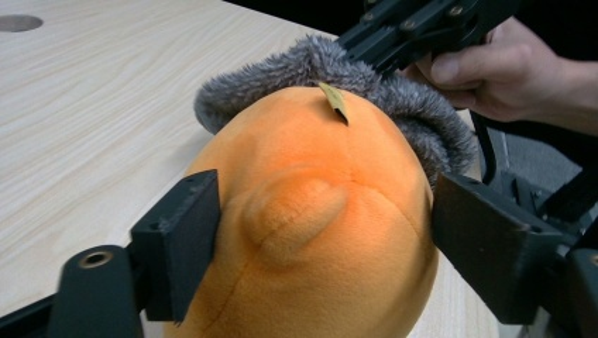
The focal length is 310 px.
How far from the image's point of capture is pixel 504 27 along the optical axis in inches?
7.71

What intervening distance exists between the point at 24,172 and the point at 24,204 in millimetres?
29

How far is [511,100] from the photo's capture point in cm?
21.3

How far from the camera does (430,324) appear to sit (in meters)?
0.175

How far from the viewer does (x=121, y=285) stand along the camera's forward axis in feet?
0.176

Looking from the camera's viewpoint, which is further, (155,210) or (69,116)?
(69,116)

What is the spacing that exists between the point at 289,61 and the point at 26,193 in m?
0.186

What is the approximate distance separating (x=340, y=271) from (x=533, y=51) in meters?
0.201

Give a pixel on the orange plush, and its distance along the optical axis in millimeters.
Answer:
(318, 233), 79 millimeters

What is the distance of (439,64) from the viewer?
0.179 meters

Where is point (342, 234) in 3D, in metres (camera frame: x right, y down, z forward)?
(0.011, 0.017, 0.081)

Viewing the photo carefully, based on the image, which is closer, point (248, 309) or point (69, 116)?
point (248, 309)

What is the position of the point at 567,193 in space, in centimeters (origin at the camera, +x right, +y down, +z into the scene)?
(97.5, 8.9, 110.3)

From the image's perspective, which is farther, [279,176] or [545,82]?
[545,82]

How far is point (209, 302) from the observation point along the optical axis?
8.6 centimetres

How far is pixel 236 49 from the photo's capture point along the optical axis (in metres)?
0.378

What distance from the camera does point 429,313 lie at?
0.179 m
